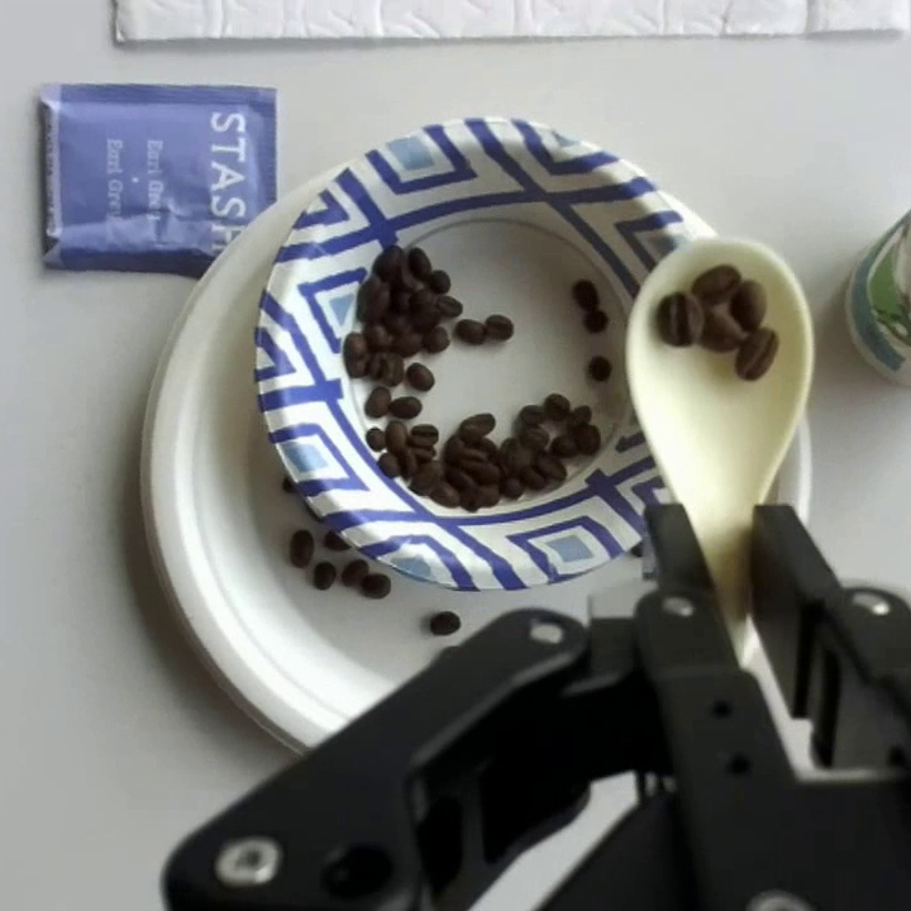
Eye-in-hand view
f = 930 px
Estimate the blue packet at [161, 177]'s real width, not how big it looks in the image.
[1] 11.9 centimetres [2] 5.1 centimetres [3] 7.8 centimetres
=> 3
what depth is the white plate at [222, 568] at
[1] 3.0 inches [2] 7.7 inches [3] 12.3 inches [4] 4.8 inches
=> 3
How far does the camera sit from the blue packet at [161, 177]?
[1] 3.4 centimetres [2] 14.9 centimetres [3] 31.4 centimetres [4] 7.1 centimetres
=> 3
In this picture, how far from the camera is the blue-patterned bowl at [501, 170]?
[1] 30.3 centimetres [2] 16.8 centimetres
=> 1
